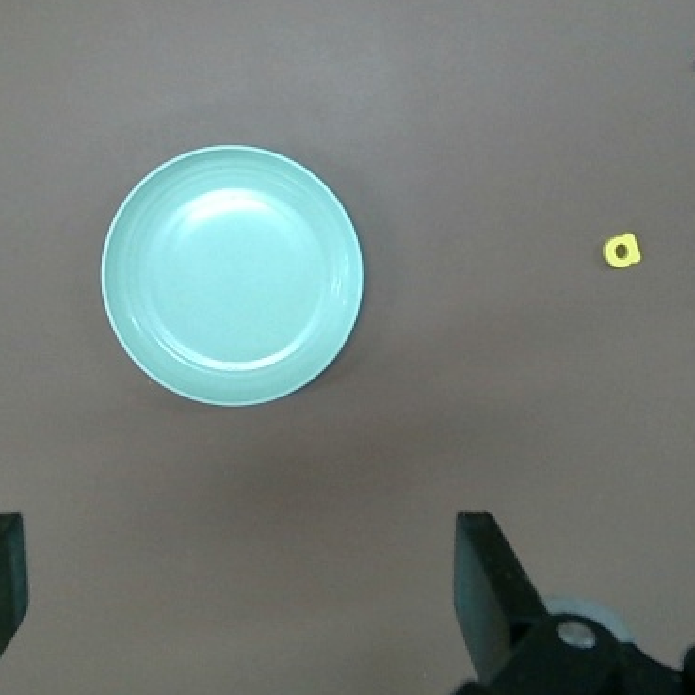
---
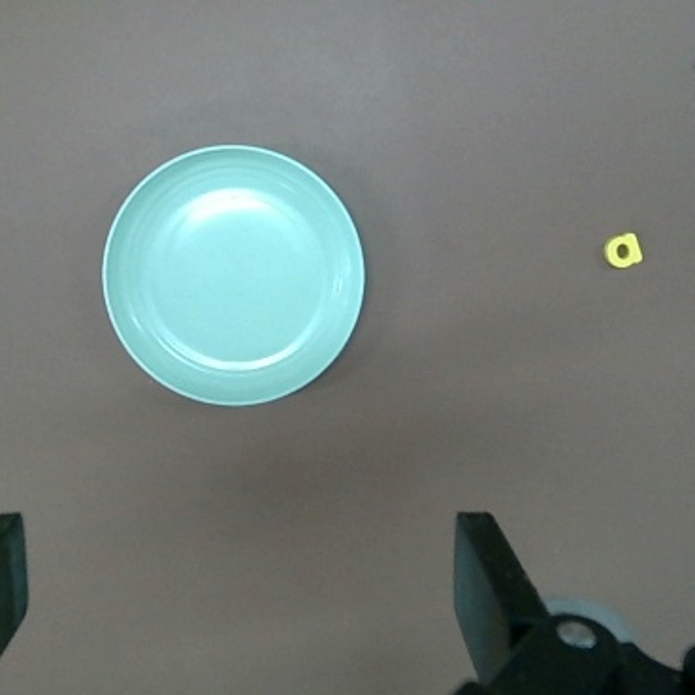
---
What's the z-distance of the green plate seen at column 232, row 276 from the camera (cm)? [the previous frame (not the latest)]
I'd estimate 56.8 centimeters.
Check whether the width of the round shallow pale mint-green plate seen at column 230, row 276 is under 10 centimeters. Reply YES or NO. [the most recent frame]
NO
